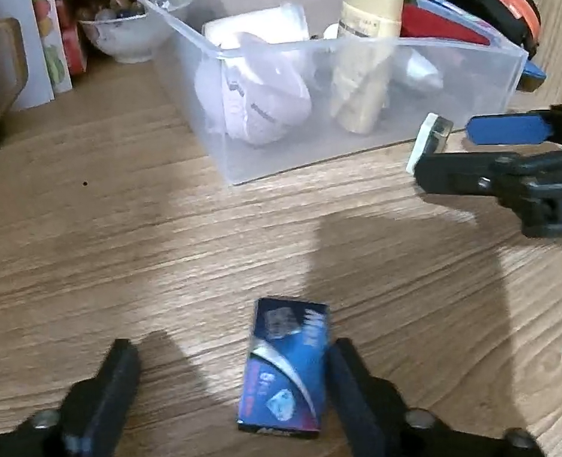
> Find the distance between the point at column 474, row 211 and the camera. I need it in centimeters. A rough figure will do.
It's roughly 19 centimeters from the lens.
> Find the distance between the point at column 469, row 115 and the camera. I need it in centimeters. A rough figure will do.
It's roughly 24 centimeters from the lens.
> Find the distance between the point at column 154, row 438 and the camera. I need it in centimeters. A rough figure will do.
It's roughly 10 centimeters from the lens.
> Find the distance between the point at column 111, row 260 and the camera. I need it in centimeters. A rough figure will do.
It's roughly 14 centimeters from the lens.
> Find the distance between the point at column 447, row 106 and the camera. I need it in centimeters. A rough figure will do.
It's roughly 23 centimeters from the lens.
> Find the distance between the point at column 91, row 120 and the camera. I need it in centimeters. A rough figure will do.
It's roughly 22 centimeters from the lens.
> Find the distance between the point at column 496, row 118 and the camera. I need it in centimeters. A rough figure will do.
Somewhere near 20 centimeters.
